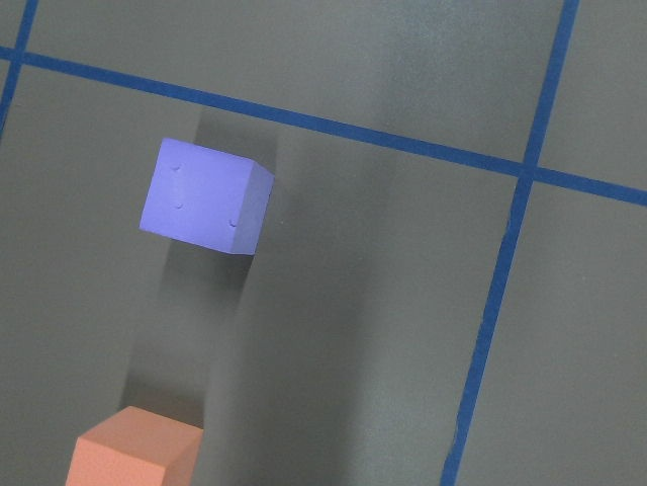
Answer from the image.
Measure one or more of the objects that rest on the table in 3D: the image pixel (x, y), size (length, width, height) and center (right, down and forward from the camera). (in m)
- purple cube: [207, 197]; [0.064, 0.059, 0.061]; [-0.073, -0.028, 0.317] m

